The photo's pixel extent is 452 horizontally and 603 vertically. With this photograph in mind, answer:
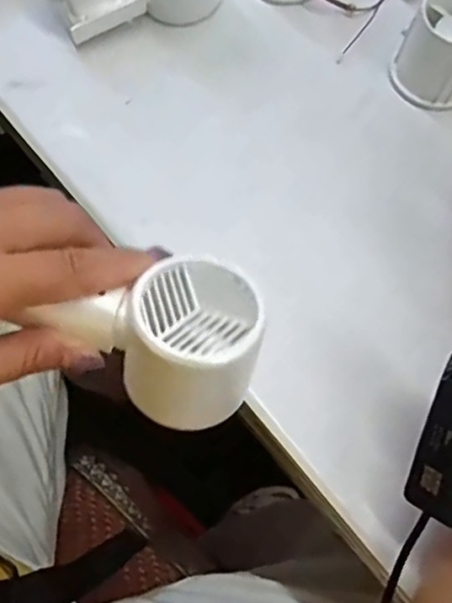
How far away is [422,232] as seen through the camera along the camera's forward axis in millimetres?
370

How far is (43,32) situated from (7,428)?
0.308 metres

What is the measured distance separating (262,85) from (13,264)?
0.786ft

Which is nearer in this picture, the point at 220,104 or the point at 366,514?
the point at 366,514

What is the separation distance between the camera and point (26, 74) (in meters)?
0.392

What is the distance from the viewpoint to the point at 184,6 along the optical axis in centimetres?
41.1

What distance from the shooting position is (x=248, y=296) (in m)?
0.250

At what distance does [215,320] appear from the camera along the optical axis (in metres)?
0.242

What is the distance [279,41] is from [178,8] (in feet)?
0.239

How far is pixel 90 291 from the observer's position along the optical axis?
242 millimetres

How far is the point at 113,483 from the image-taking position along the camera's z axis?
21.76 inches

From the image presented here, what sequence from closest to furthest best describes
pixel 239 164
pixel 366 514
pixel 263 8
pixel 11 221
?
pixel 11 221
pixel 366 514
pixel 239 164
pixel 263 8

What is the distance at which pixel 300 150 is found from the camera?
1.264ft

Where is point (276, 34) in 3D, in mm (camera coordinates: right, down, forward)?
(34, -184, 415)

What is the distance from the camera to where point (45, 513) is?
502 mm

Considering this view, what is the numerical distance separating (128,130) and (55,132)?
4.7 centimetres

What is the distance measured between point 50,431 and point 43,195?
1.126ft

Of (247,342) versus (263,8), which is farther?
(263,8)

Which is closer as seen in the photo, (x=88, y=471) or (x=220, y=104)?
(x=220, y=104)

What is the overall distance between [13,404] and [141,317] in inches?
11.90

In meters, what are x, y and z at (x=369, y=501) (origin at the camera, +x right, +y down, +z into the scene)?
(0.071, 0.100, 0.301)

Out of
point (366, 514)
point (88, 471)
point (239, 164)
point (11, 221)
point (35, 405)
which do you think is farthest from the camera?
point (88, 471)

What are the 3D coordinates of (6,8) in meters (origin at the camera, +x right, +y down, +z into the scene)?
(-0.153, -0.203, 0.409)
